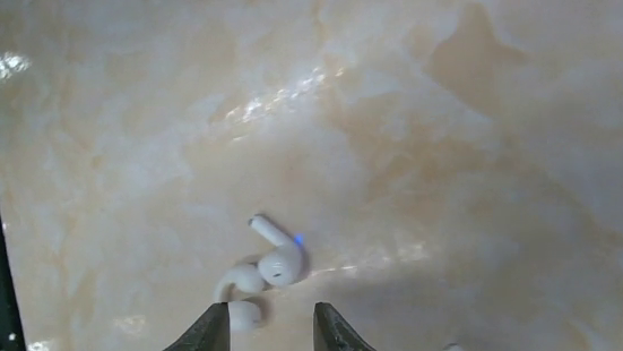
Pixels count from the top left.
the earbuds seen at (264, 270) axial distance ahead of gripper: 4.2 centimetres
